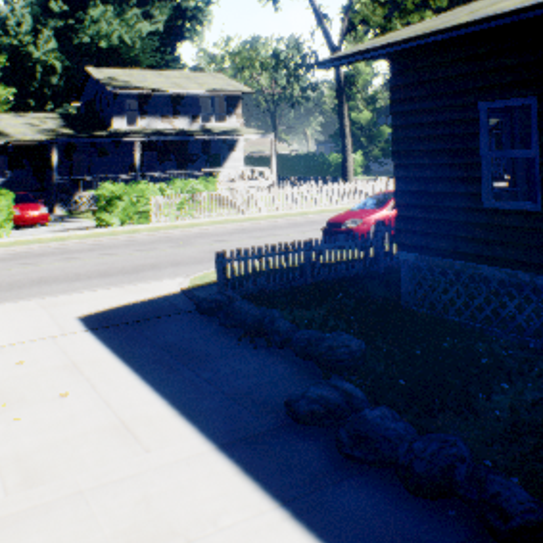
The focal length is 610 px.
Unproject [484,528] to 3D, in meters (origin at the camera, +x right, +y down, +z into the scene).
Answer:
(1.64, 1.88, 5.00)

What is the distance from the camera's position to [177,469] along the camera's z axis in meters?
6.27

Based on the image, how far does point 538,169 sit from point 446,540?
5.22m

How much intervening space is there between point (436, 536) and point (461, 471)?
19.8 inches

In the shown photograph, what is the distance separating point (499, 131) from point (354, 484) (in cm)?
6096

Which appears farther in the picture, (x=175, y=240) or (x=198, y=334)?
(x=175, y=240)

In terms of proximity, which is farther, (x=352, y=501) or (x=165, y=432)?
(x=165, y=432)

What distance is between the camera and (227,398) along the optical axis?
25.8ft

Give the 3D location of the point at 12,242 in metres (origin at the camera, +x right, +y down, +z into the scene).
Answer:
(-9.33, -1.28, 23.30)

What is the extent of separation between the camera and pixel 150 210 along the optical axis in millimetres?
28605

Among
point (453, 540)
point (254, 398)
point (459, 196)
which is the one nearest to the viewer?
point (453, 540)

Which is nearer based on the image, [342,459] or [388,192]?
[342,459]

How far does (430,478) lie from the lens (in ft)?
17.3

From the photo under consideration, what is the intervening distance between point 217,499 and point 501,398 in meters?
3.51

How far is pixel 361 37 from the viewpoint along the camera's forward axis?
68.2 meters

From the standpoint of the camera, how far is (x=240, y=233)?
23499mm

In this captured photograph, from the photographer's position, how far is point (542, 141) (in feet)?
26.3

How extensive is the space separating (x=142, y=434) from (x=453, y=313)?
5.48 metres

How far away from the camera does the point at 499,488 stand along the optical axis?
4.87m

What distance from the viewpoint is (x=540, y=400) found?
7109 mm

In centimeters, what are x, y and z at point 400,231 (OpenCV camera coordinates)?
(234, -78, 1092)

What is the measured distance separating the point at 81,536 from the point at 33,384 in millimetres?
3831

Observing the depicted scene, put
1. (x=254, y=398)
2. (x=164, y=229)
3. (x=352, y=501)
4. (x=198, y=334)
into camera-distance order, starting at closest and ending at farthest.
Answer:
(x=352, y=501), (x=254, y=398), (x=198, y=334), (x=164, y=229)
